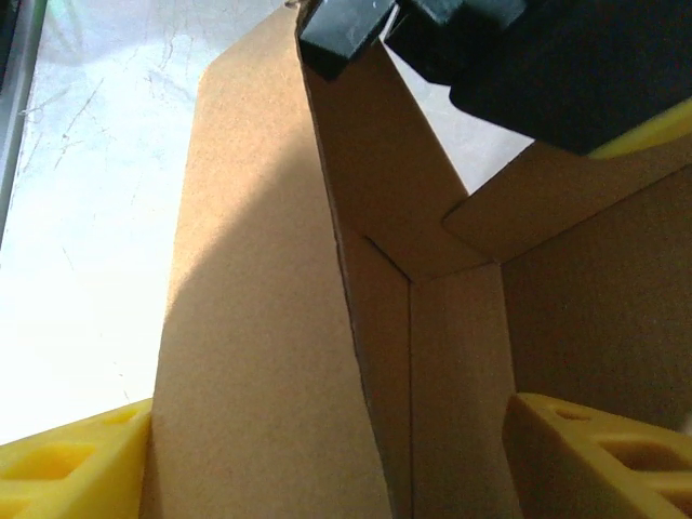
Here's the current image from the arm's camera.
What's the distance between the surface at x=262, y=366 and the surface at x=609, y=185? In m, please. Number only.

0.122

Which is the closer of the two, the surface at x=102, y=496 or the surface at x=71, y=307?

surface at x=102, y=496

Depth-wise, the surface at x=262, y=366 or the surface at x=609, y=185: which comes first?

surface at x=262, y=366

Please tell me the depth of the surface at x=114, y=135 as seen from the camera. In m, please. Number only.

0.263

distance camera the surface at x=474, y=168
In m, please. Number only.

0.299

I'd like the distance from the camera to the surface at x=132, y=208. In m, please. Number only.

0.244

